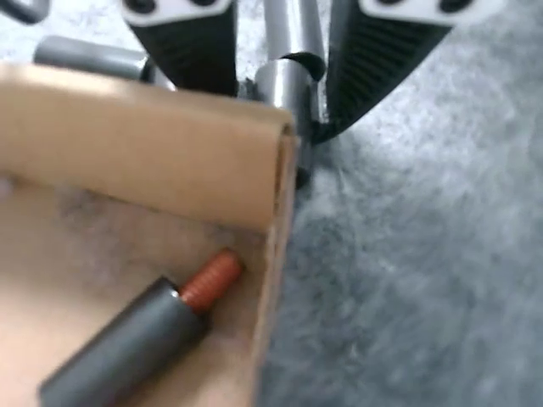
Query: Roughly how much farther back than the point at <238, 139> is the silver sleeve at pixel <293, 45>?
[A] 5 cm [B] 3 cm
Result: [A] 5 cm
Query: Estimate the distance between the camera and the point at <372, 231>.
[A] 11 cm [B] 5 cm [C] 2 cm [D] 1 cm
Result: [A] 11 cm
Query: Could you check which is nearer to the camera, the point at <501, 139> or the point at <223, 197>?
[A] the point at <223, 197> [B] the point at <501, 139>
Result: [A] the point at <223, 197>
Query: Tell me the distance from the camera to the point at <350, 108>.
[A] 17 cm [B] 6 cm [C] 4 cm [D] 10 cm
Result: [D] 10 cm
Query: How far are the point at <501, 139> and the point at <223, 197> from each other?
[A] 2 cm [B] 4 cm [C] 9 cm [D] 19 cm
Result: [C] 9 cm
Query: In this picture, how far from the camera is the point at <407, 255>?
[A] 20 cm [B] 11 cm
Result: [B] 11 cm
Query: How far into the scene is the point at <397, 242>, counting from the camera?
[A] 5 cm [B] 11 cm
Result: [B] 11 cm
